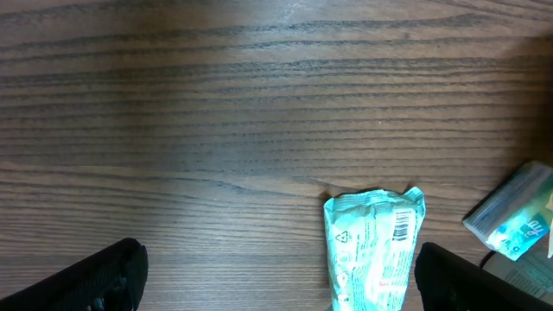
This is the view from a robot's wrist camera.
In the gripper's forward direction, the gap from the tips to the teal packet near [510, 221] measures 10 cm.
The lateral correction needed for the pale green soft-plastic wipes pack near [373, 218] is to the right.
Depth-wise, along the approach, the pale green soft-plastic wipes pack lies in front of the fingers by 9 cm.
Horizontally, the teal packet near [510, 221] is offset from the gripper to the right.
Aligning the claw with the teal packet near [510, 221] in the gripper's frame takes 18 cm to the right and 7 cm down.
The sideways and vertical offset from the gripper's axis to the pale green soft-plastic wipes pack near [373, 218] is 7 cm to the right and 6 cm down.
